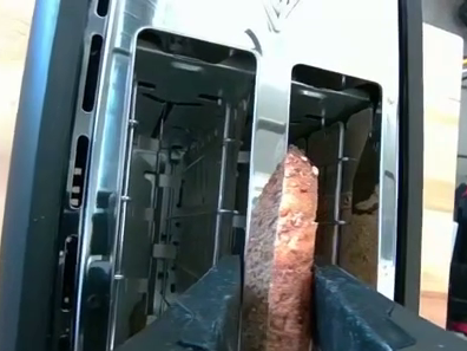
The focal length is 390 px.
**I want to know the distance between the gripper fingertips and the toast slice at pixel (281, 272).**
Approx. 0.9 centimeters

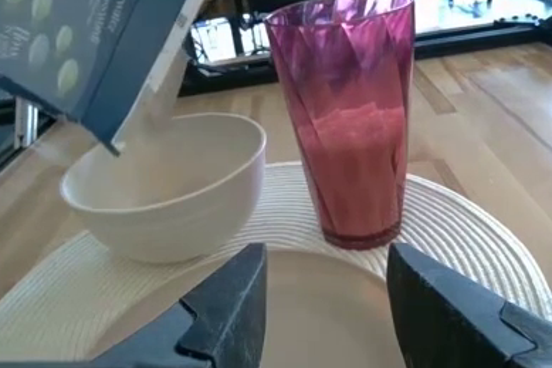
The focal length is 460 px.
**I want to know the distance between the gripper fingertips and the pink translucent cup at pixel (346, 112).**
Approx. 16.9 centimeters

